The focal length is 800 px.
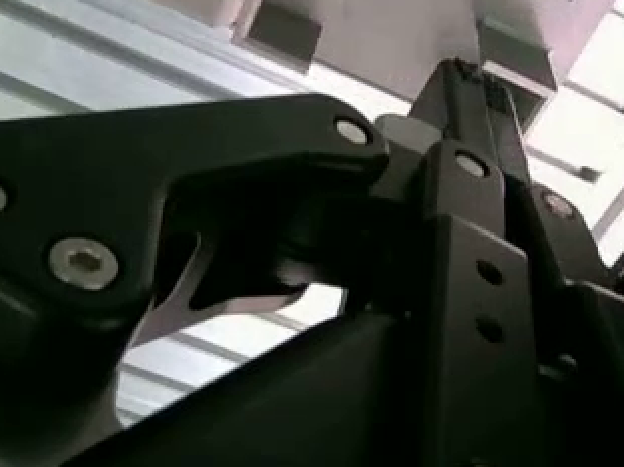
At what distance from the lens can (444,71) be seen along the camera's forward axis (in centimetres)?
16.3

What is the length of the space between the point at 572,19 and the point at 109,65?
0.213 m

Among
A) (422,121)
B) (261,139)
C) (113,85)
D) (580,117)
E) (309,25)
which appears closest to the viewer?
(261,139)

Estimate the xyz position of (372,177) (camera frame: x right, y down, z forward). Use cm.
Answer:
(0.9, -0.8, 11.6)

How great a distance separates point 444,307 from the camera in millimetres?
85

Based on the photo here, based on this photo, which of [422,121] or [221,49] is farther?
[221,49]

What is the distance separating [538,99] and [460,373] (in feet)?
0.832

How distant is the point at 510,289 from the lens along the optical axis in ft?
0.306

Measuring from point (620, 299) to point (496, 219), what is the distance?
2.0cm

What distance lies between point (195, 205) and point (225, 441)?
3.7 cm

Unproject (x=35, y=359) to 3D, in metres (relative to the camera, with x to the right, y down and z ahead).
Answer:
(-0.025, 0.011, 0.075)

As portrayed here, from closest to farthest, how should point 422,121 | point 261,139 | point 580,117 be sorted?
1. point 261,139
2. point 422,121
3. point 580,117

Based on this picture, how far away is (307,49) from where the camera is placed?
322mm

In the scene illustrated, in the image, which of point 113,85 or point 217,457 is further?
point 113,85

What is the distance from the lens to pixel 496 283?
0.311ft

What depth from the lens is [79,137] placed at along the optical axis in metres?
0.092

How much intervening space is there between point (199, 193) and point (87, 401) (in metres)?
0.028

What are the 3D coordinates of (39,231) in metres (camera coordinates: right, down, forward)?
(-0.026, 0.000, 0.079)

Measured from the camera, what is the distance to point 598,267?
0.382ft

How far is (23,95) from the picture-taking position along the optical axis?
394 millimetres

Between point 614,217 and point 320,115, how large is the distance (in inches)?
12.32

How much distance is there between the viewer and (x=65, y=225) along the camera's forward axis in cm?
8.1

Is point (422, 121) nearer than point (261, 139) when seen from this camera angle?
No
